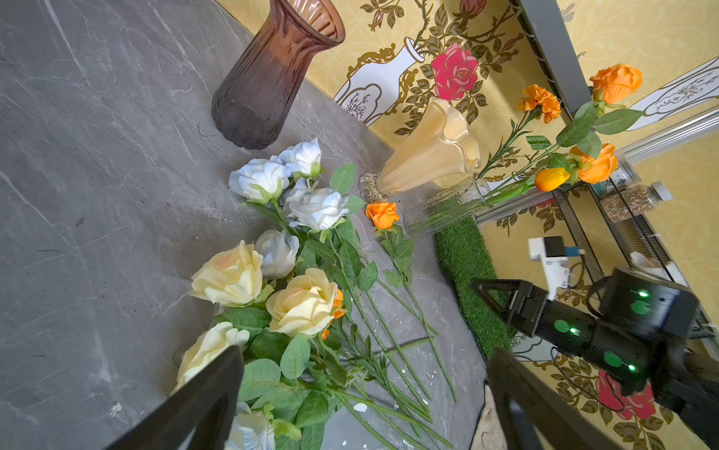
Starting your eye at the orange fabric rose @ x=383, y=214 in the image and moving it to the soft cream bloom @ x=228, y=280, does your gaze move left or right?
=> Left.
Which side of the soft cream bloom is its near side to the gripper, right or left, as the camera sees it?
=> Right.
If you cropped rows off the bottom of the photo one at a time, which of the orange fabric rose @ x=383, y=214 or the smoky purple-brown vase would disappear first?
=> The orange fabric rose.
